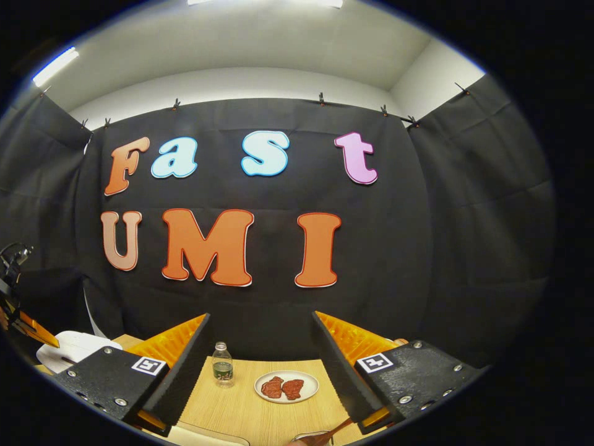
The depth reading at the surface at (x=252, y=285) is 655 millimetres.
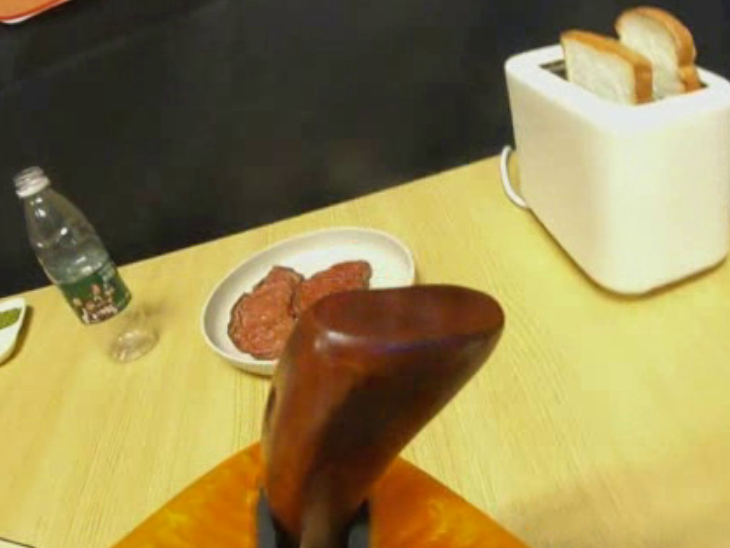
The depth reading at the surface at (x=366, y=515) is 112 millimetres.
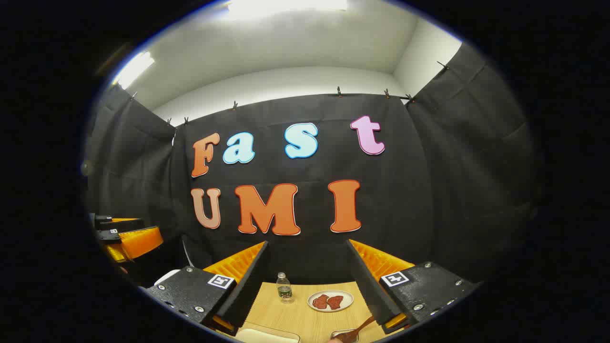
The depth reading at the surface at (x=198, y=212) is 797 millimetres.
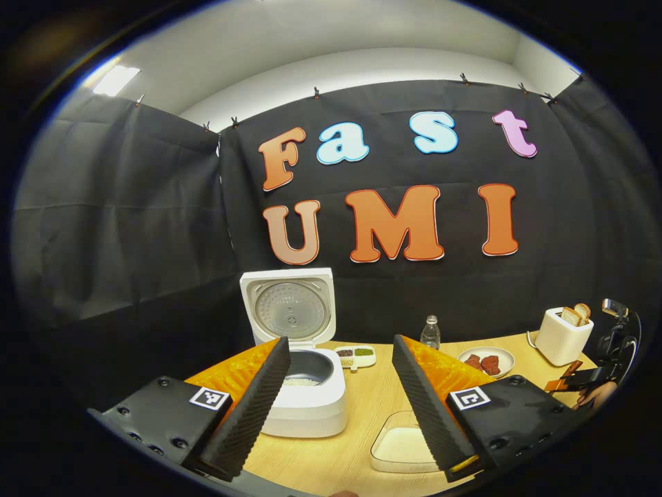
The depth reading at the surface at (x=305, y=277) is 535 millimetres.
